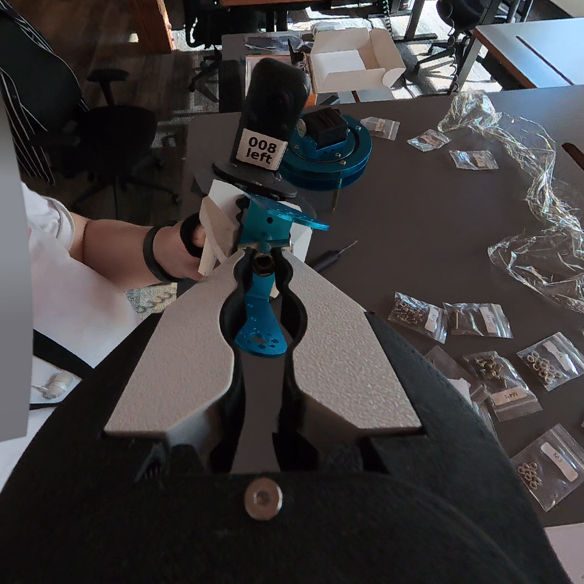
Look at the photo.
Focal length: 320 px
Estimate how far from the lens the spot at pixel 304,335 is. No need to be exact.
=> ~9 centimetres
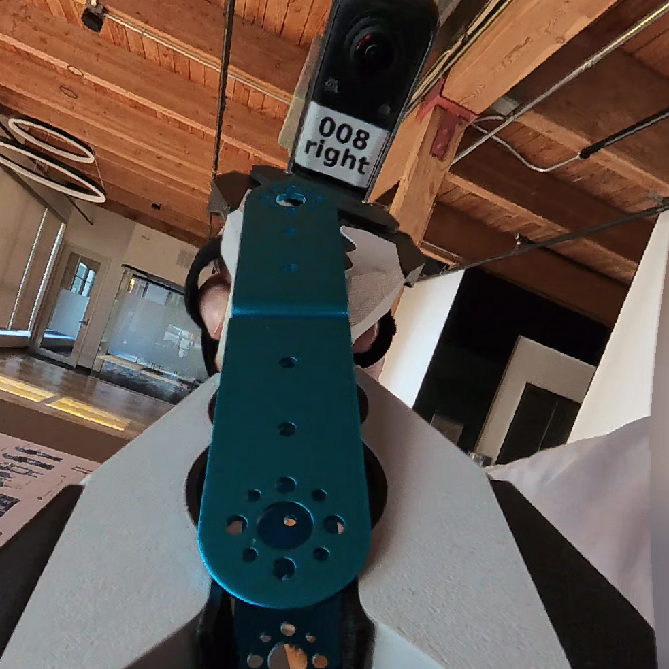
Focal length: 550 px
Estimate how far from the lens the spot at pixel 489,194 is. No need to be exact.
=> ~433 centimetres
